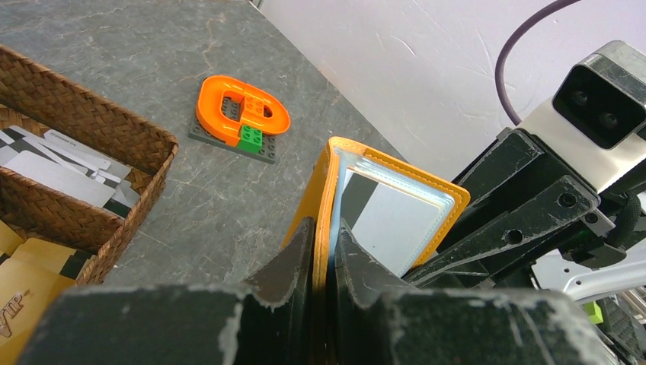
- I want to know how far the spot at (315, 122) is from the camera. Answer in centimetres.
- 63.2cm.
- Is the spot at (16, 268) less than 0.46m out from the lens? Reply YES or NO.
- YES.
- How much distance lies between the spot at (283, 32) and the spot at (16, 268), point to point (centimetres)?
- 72.0cm.
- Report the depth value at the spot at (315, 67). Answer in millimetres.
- 806mm.
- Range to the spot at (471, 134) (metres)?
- 0.703m.
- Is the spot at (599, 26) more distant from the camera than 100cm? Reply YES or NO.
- NO.
